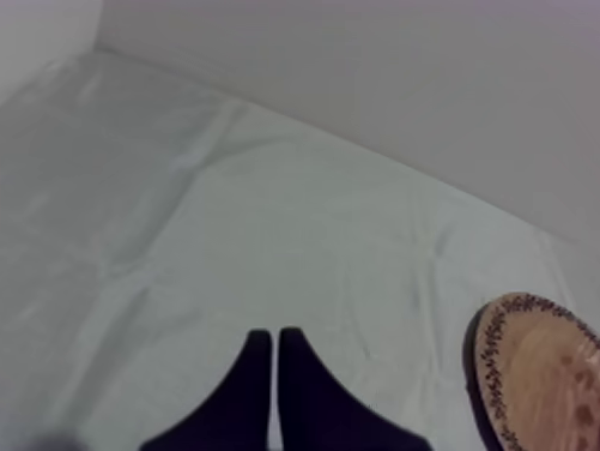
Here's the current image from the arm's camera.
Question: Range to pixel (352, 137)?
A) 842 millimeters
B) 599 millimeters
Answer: B) 599 millimeters

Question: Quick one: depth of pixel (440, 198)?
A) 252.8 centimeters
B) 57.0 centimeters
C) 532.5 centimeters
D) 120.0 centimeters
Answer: B) 57.0 centimeters

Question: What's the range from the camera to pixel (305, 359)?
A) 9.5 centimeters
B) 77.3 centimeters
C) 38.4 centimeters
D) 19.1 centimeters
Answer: A) 9.5 centimeters

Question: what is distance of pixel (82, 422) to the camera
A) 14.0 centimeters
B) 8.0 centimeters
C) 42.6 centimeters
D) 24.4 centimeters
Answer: D) 24.4 centimeters

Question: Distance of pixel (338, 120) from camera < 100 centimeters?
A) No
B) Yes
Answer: B) Yes

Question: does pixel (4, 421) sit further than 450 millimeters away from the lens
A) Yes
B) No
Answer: B) No

